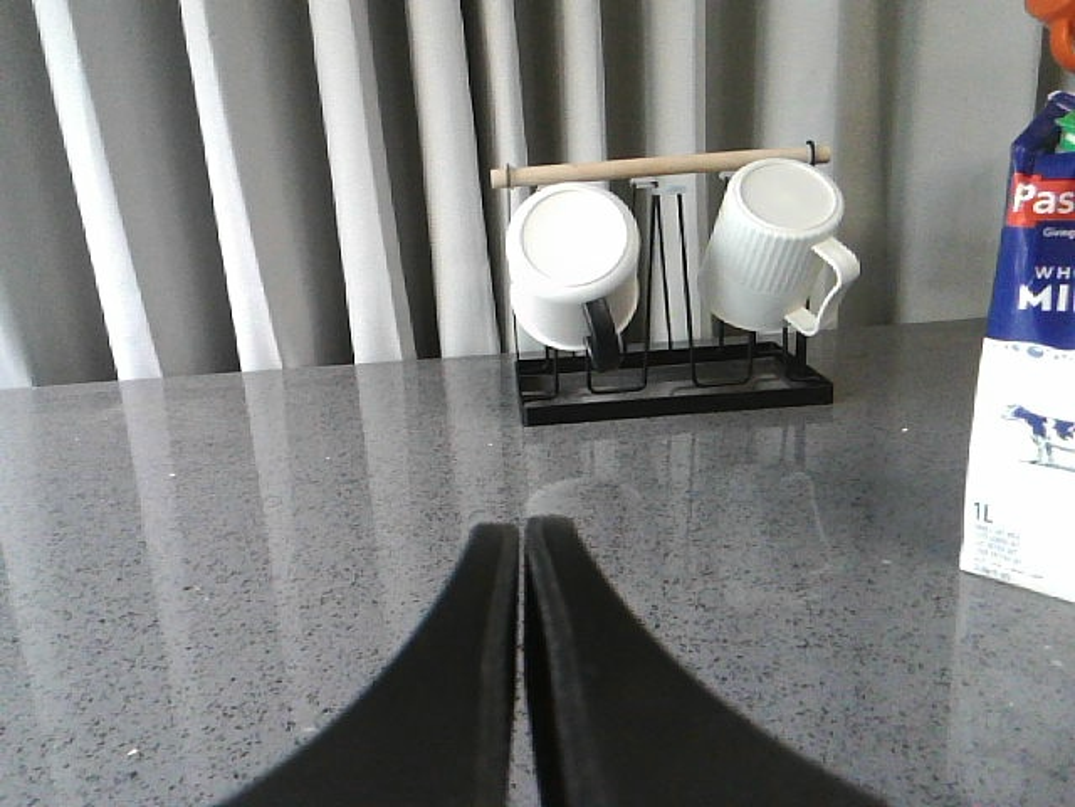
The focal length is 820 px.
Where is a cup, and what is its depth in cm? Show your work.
Location: (781, 209)
Edge pixels: (761, 330), (812, 167)
Apparent size = √((812 - 761)² + (330 - 167)²) = 171 px
Physical size ≈ 11.8 cm
Distance = focal length × physical size / apparent size = 820 × 11.8 / 171 = 56.6 cm
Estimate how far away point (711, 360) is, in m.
0.71
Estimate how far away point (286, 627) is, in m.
0.36
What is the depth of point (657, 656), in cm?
7.8
